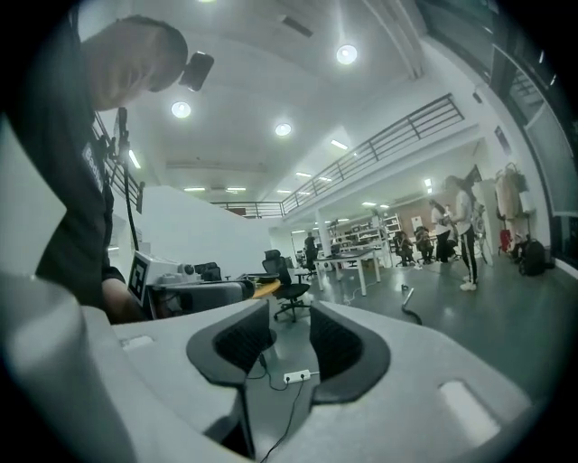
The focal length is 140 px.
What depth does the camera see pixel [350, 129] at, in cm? That's 340.6cm.
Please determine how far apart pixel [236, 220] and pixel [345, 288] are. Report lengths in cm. Estimated: 321.7cm.
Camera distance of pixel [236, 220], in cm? 363.5cm or so.
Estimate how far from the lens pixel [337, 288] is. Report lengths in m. Looks like 2.664m.
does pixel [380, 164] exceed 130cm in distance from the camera yes
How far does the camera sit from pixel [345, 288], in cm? Somewhere near 255.4cm.
